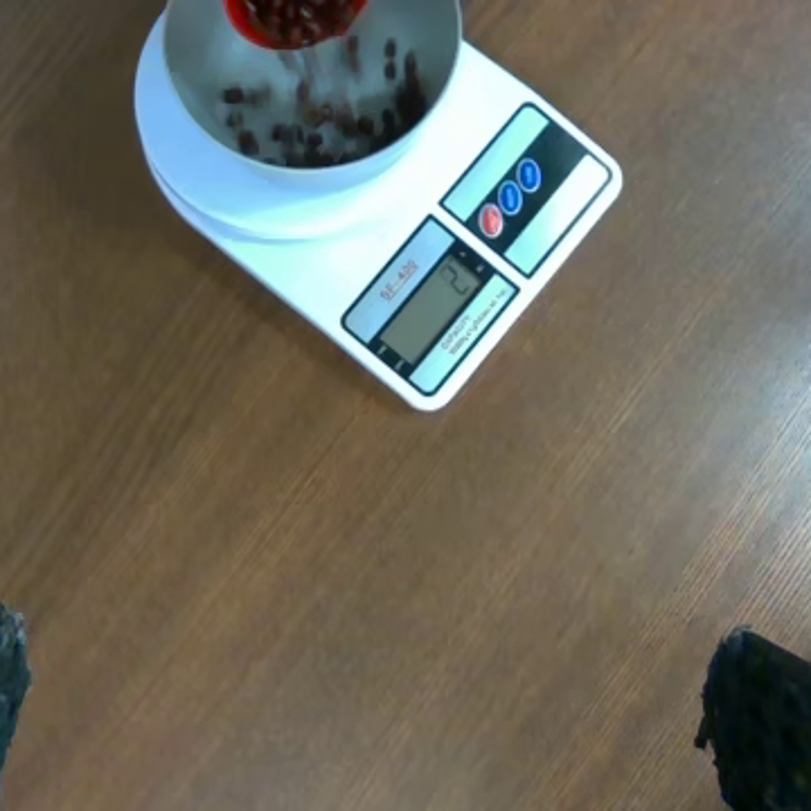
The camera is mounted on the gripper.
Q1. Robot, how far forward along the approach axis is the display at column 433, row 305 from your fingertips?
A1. 25.6 centimeters

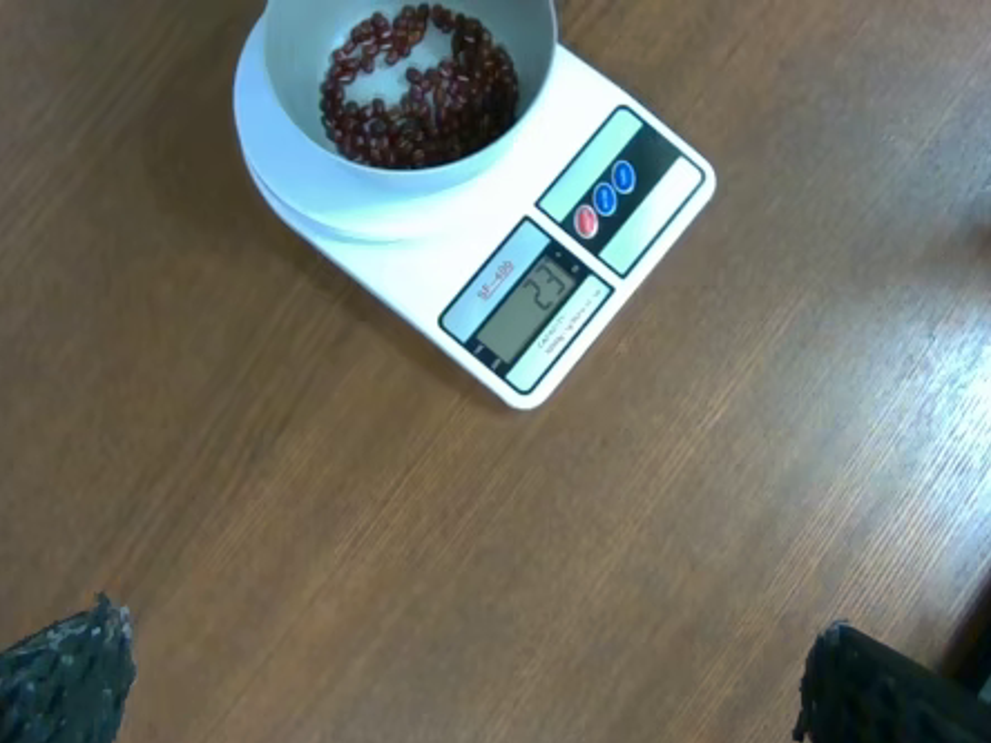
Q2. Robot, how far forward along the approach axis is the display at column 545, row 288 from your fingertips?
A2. 26.1 centimeters

